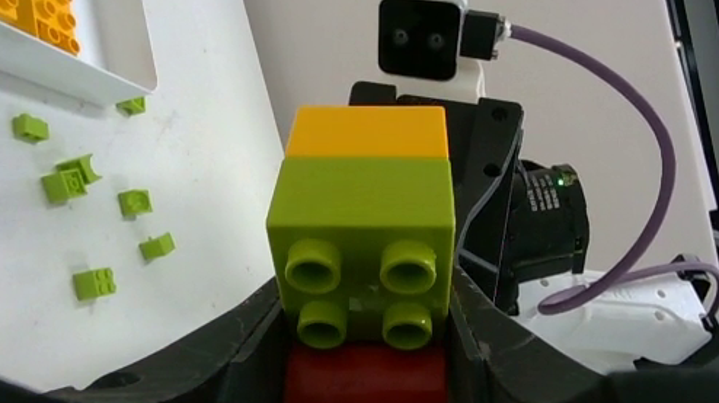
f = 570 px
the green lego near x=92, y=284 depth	0.317 m
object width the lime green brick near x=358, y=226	0.033 m
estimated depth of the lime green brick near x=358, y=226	0.101 m
